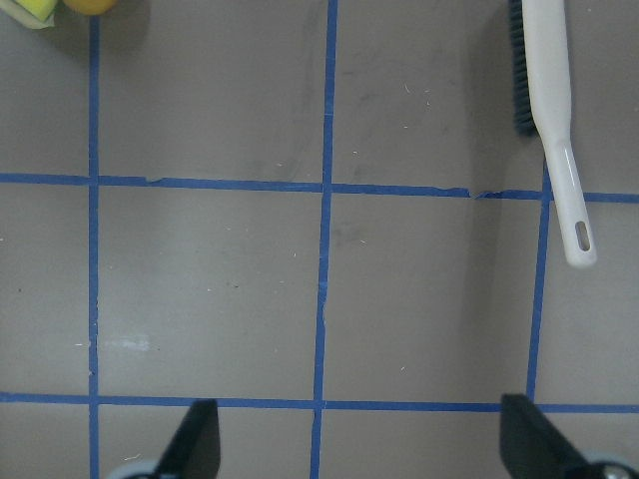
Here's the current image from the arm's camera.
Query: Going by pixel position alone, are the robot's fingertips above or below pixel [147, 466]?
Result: Above.
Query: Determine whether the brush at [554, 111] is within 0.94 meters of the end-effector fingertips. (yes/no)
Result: Yes.
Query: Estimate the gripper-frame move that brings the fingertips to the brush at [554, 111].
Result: 0.204 meters right, 0.150 meters up, 0.293 meters forward.
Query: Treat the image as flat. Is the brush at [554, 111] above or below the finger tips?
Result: Above.
